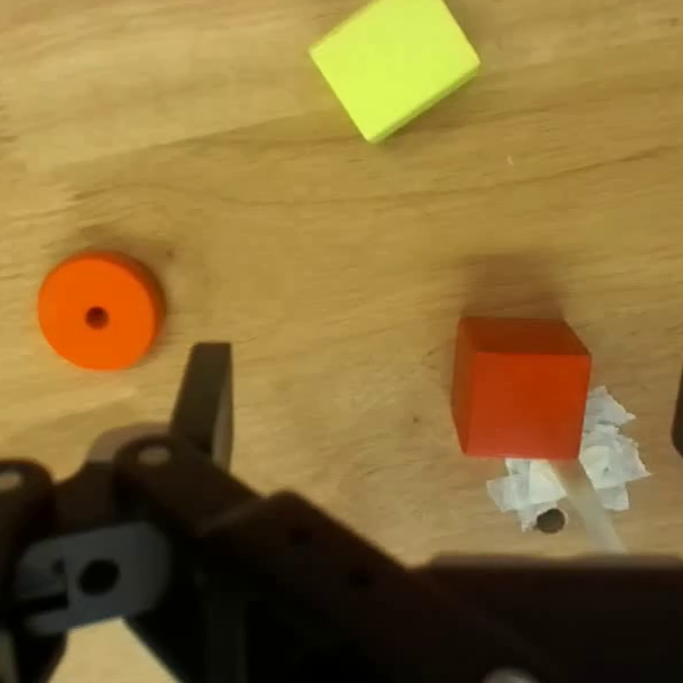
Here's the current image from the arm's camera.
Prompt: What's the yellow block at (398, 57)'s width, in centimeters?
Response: 3.3 cm.

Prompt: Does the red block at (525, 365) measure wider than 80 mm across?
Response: No.

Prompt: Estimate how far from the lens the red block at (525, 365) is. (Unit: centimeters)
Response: 22.4 cm.

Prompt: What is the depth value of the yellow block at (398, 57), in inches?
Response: 8.1 in.

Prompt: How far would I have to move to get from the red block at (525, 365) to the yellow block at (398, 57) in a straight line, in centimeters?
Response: 8.8 cm.

